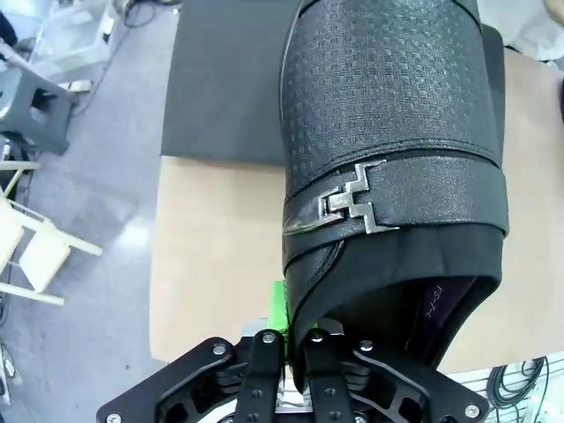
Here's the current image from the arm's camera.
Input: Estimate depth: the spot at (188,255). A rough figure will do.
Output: 44 centimeters
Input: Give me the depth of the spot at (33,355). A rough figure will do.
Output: 128 centimeters
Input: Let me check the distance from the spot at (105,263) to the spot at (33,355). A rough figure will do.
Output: 83 centimeters
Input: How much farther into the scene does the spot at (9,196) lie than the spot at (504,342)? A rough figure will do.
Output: 92 centimeters
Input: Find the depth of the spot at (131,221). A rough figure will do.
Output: 133 centimeters
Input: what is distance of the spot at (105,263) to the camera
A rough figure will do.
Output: 131 centimeters
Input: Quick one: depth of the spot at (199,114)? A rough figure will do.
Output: 38 centimeters
